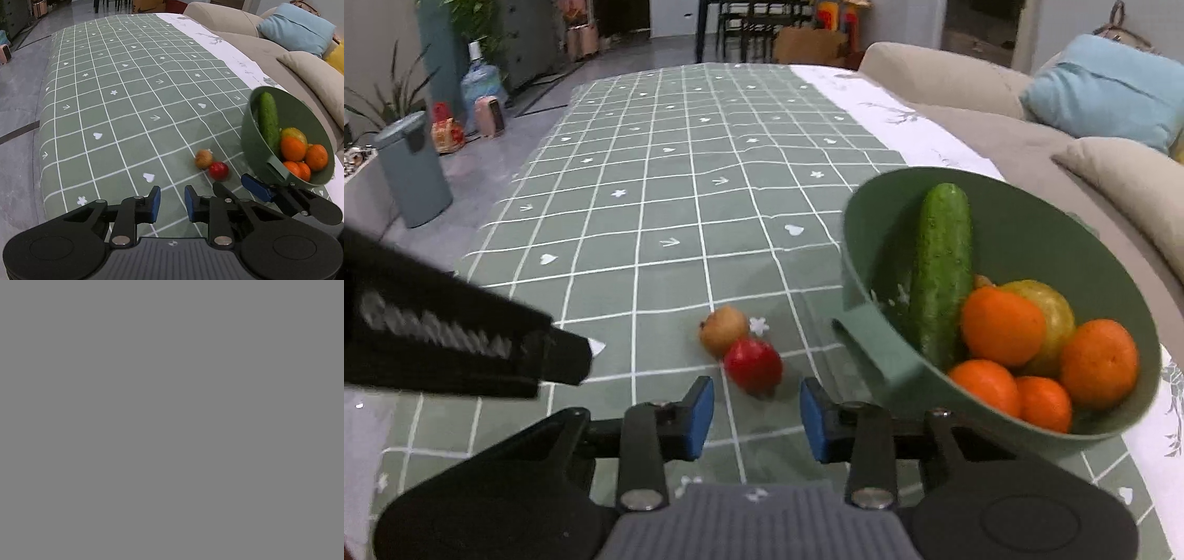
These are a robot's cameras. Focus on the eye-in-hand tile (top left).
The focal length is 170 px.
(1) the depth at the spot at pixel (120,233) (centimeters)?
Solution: 6.2 centimeters, roughly.
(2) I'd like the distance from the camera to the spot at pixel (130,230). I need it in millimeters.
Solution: The spot at pixel (130,230) sits about 64 millimeters away.
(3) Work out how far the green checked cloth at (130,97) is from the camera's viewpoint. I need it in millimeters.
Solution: The camera is 314 millimeters from the green checked cloth at (130,97).
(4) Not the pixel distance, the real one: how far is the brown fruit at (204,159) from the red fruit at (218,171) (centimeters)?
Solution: Somewhere around 2.7 centimeters.
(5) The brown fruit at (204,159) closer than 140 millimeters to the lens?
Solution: no
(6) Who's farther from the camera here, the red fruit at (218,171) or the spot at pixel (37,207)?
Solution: My answer is the spot at pixel (37,207).
